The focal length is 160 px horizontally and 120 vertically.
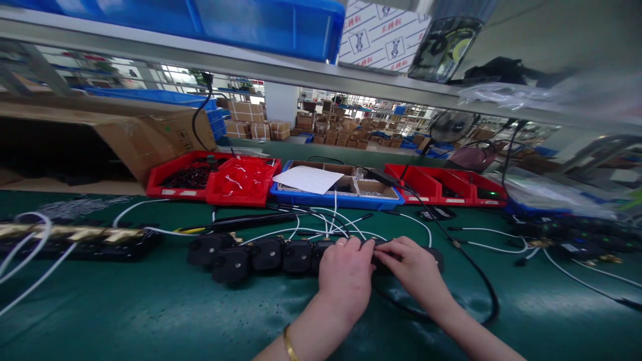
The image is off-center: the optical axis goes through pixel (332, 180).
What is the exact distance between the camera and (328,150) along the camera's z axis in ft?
3.691

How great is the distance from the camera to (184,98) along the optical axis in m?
0.898

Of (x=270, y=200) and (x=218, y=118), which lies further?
(x=218, y=118)

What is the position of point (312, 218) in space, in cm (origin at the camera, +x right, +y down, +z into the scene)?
(-6.0, 15.2, 47.2)

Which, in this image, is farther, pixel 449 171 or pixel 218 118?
pixel 218 118

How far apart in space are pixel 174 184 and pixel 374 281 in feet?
2.068

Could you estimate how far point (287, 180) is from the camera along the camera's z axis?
0.526 m

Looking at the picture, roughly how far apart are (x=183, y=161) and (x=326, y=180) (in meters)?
0.488

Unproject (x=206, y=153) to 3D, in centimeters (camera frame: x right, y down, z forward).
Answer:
(-47.3, -13.5, 59.1)

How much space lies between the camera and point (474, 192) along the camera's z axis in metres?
0.644

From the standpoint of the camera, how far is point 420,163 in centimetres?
154.0

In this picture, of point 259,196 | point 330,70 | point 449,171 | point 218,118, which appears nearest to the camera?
point 330,70

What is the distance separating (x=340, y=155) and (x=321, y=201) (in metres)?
0.597

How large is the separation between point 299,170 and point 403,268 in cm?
48.3

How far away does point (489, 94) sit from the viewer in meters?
0.324

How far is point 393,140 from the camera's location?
380.9cm

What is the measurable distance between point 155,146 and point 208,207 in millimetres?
274

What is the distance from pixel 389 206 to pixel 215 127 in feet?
3.549

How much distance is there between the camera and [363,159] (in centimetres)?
96.8

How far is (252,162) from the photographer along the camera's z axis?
533mm

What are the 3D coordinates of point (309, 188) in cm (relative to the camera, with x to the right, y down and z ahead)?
(-7.1, 3.5, 49.3)

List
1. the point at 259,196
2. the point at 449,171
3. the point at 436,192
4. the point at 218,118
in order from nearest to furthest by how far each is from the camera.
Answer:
the point at 259,196 → the point at 436,192 → the point at 449,171 → the point at 218,118

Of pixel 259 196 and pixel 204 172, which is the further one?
pixel 204 172
